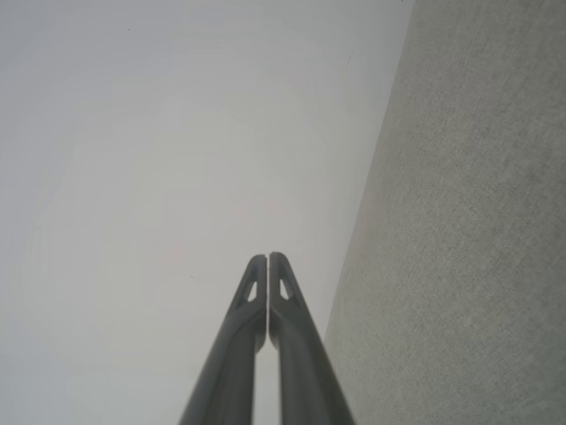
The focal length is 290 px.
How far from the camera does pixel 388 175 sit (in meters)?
0.333

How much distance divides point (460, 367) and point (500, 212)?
10.7cm

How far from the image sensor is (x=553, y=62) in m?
0.139

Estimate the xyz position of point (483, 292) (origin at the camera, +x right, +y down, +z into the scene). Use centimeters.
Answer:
(12.0, 4.8, 18.1)

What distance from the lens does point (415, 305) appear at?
0.837 feet

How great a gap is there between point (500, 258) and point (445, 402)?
0.389 ft

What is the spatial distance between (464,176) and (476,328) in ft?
0.317

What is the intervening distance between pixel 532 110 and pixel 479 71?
55 millimetres

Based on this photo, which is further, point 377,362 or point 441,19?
point 377,362

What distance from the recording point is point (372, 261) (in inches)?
14.77

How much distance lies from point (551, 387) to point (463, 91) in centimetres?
17.7

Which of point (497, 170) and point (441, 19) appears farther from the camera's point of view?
point (441, 19)

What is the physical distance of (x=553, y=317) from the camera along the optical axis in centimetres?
13.8

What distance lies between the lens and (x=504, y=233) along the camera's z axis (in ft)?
0.545

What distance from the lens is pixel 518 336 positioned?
0.157 meters

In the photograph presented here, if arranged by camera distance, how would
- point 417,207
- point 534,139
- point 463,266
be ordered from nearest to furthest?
1. point 534,139
2. point 463,266
3. point 417,207

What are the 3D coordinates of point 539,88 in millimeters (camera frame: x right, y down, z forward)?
(126, -61, 146)

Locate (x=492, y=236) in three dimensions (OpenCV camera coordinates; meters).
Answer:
(0.121, 0.014, 0.175)

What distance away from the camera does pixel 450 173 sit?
0.215 meters

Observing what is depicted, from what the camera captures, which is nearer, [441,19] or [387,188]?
[441,19]

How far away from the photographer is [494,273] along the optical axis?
0.567 feet

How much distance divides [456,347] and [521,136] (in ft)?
0.456

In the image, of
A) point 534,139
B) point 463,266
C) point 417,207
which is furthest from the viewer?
point 417,207
